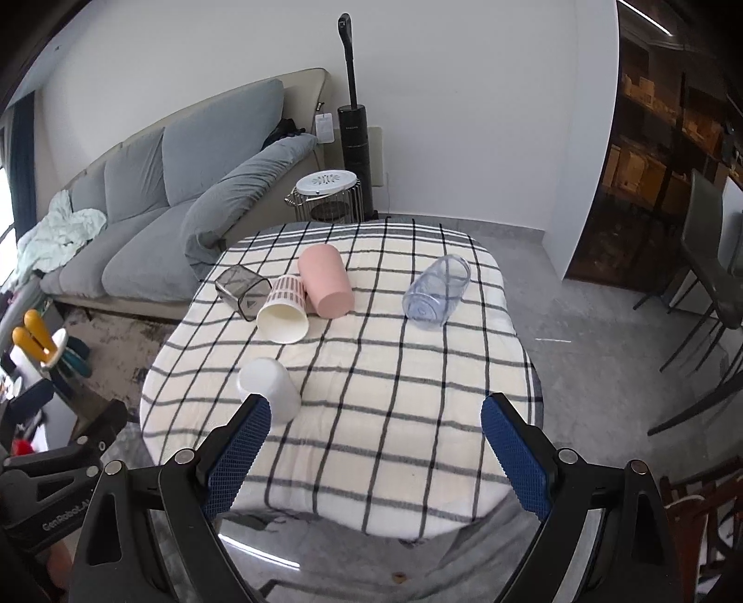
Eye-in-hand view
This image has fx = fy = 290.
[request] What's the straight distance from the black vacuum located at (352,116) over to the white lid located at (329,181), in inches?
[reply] 15.8
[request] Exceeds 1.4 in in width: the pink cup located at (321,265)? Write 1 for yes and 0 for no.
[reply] 1
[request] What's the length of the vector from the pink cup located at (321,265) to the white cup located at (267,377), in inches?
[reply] 7.7
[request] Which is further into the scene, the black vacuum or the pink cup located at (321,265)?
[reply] black vacuum
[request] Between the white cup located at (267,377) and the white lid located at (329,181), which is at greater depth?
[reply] white lid
